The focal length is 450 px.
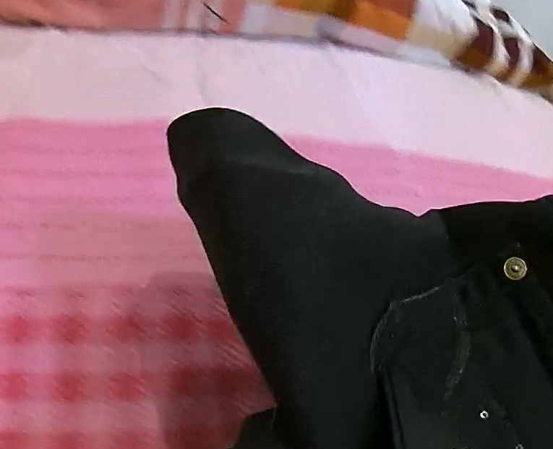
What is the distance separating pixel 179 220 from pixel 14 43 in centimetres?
25.4

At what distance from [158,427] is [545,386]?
14.9 centimetres

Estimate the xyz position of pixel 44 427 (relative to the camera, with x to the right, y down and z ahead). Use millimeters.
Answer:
(-98, 78, 149)

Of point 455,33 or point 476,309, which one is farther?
point 455,33

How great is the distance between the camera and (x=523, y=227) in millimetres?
154

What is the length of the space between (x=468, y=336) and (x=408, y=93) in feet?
1.151

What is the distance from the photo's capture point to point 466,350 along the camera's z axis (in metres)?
0.134

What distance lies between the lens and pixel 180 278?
8.53 inches

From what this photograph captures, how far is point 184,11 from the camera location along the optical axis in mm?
375

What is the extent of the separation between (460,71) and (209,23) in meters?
0.337

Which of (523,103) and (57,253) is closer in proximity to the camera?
(57,253)

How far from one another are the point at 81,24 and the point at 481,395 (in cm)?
41.5

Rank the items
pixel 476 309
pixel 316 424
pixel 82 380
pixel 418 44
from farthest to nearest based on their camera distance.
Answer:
1. pixel 418 44
2. pixel 82 380
3. pixel 476 309
4. pixel 316 424

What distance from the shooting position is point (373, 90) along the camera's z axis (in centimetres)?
41.4

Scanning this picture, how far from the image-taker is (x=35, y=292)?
0.620ft

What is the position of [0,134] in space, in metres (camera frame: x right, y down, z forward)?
(-0.184, -0.061, 0.248)

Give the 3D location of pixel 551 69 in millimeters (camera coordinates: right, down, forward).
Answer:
(413, -251, 563)

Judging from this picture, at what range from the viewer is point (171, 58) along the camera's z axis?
356 millimetres

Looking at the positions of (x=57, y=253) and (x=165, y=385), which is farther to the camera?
(x=57, y=253)

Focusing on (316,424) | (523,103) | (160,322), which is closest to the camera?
(316,424)

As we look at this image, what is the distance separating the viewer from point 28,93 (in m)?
0.282

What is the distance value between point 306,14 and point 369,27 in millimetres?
77

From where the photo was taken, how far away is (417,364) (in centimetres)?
12.6
